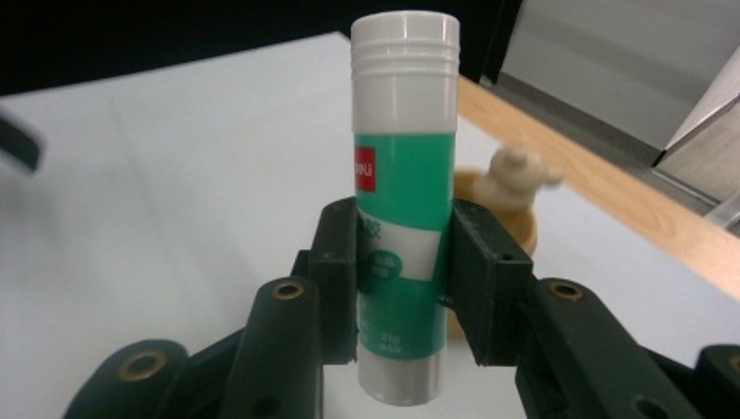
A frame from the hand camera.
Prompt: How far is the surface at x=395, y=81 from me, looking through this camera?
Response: around 7.7 centimetres

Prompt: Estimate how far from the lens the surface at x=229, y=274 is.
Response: around 25.3 centimetres

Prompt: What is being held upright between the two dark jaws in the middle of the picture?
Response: It is a glue stick.

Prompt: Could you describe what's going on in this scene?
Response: A dark gripper is holding a green and white tube upright above a white surface with a wooden edge. Behind it, partly hidden, is a blurry tan object with a pale, knobbly shape on top. Darker areas and a grey surface fill the background.

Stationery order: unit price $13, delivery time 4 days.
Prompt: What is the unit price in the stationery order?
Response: $13

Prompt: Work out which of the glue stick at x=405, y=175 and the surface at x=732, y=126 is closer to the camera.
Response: the glue stick at x=405, y=175

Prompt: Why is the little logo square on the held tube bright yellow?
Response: The logo square is actually red, not yellow.

